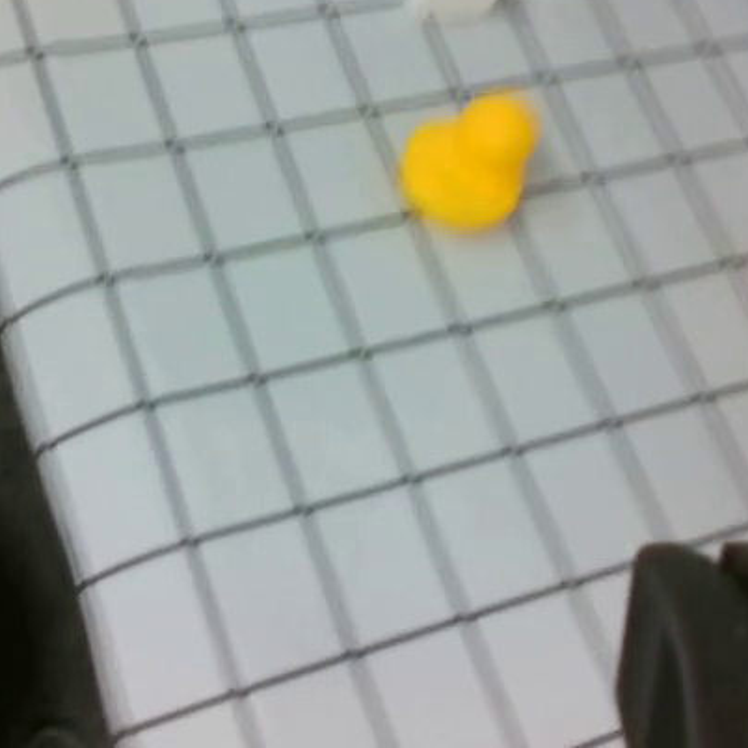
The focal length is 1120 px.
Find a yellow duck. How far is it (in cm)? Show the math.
Pixel: (462, 170)
Endpoints: (446, 225), (486, 95)
Apparent span = √((486 - 446)² + (225 - 95)²) = 136 px
Physical span ≈ 4.9 cm
Depth = focal length × physical span / apparent span = 1120 × 4.9 / 136 = 40.4 cm
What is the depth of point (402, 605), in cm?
37.4
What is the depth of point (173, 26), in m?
0.439
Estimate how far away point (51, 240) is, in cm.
39.8
